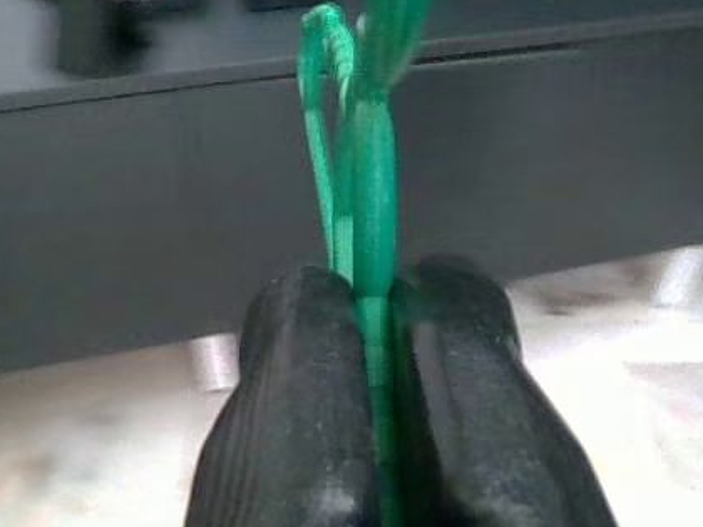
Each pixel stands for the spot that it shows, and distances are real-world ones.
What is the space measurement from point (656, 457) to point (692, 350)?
214 mm

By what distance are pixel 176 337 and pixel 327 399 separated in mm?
766

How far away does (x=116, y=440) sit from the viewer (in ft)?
2.995

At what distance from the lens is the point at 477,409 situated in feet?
0.206

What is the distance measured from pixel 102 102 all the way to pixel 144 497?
529mm

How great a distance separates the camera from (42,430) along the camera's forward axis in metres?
0.921

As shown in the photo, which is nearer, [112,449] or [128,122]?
[128,122]

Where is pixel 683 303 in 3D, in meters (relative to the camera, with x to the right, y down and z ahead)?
(0.541, 0.065, 1.133)

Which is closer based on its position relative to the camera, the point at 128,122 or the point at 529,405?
the point at 529,405

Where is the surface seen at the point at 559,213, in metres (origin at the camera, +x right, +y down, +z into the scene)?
(0.251, -0.061, 0.831)

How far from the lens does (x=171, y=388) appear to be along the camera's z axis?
97.1 cm

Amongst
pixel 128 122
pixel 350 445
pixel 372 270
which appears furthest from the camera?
pixel 128 122

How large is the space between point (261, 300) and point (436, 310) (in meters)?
0.020

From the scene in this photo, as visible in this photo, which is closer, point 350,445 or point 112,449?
point 350,445

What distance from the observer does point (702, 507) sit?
88.4cm

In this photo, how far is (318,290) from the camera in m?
0.078

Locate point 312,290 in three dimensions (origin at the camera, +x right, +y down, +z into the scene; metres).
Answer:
(-0.004, 0.003, 0.078)

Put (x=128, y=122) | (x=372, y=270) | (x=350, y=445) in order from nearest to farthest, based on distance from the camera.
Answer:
1. (x=350, y=445)
2. (x=372, y=270)
3. (x=128, y=122)

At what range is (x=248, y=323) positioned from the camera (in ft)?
0.263

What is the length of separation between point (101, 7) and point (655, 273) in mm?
969

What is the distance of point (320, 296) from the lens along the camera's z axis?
0.077 m

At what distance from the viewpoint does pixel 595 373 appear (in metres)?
1.027
